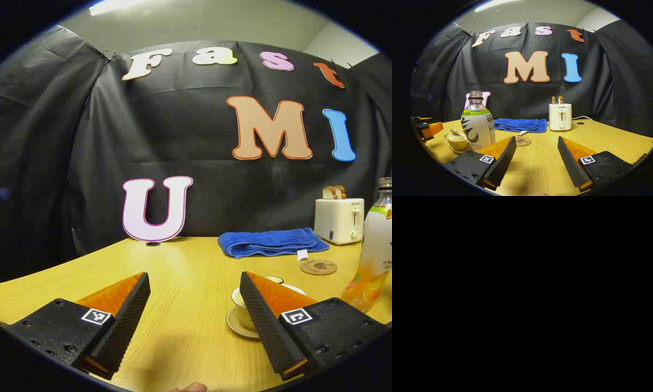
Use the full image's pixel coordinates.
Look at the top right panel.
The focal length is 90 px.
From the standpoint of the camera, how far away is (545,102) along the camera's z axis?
2.244 ft

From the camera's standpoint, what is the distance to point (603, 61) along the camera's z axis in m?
0.539

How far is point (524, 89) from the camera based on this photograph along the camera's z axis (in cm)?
70.8

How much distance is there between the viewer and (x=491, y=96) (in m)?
0.762

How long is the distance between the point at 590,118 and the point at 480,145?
85.3 cm

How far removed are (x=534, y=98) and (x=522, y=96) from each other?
9.5 cm

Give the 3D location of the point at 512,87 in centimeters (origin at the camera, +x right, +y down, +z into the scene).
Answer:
(-8.1, -9.9, 72.8)

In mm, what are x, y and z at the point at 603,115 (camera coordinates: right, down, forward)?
(794, 206, 560)

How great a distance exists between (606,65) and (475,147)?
3.766ft

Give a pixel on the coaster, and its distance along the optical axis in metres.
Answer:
[523, 141], 0.344 metres

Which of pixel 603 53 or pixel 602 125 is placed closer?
pixel 602 125

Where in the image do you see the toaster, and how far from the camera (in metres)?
[560, 116], 0.416 metres

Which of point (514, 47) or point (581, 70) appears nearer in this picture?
point (581, 70)

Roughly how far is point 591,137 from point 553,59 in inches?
28.01

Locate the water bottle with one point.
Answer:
(478, 125)

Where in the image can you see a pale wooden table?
[610, 141]

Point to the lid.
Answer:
(454, 132)

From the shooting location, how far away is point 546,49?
0.662m

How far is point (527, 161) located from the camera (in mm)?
203

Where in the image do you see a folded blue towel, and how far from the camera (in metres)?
[520,124], 0.538 metres

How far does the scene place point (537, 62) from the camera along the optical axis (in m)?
0.671

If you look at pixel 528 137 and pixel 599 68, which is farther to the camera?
pixel 599 68

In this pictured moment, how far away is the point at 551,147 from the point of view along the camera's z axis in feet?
0.895
